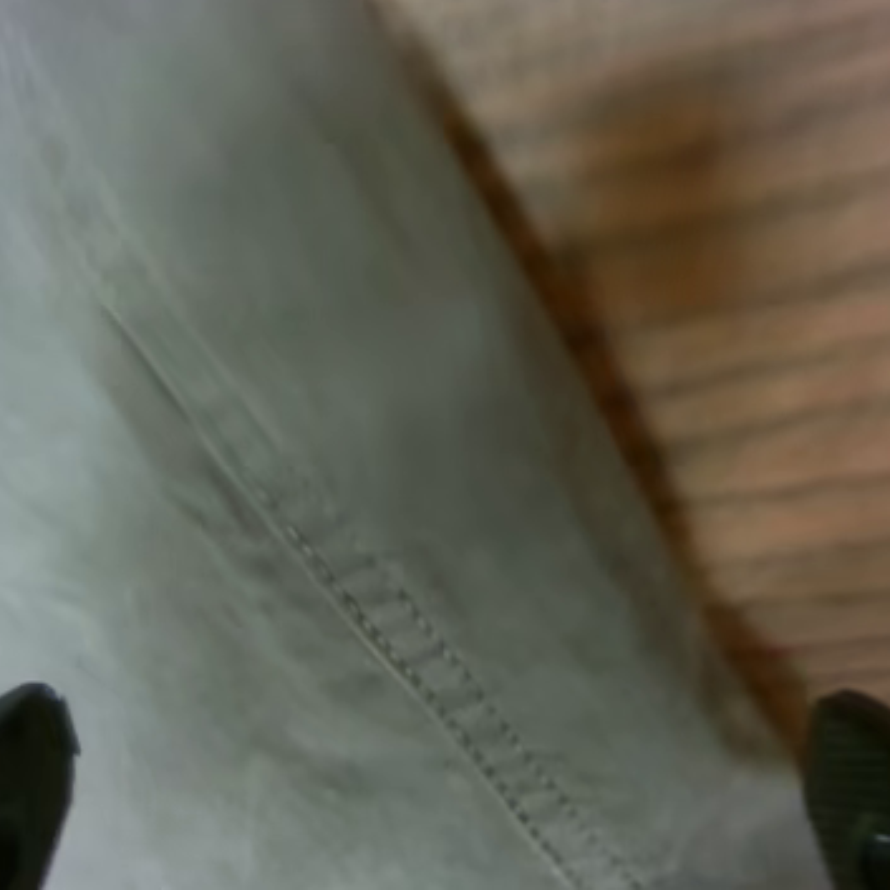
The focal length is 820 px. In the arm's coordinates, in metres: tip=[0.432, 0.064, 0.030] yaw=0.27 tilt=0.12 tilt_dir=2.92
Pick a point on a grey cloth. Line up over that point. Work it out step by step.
Grey cloth: pixel (122, 424)
Going straight down, the gripper lands at: (460, 576)
Offset right in the picture ≈ -0.053 m
Offset up in the picture ≈ 0.022 m
Picture right, in the arm's axes = (cos(yaw), sin(yaw)) = (cos(0.27), sin(0.27)) = (0.964, 0.267)
Picture up, in the arm's axes = (-sin(yaw), cos(yaw)) = (-0.267, 0.964)
Move = offset right × picture right + offset up × picture up = -0.053 × (0.964, 0.267) + 0.022 × (-0.267, 0.964) = (-0.057, 0.007) m
Goal = tip + move = (0.432, 0.064) + (-0.057, 0.007) = (0.375, 0.071) m
Length of the move = √((-0.057)² + 0.007²) = 0.057 m
Lined up before moving (within 0.02 m)? 0.057 ≥ 0.02, so no
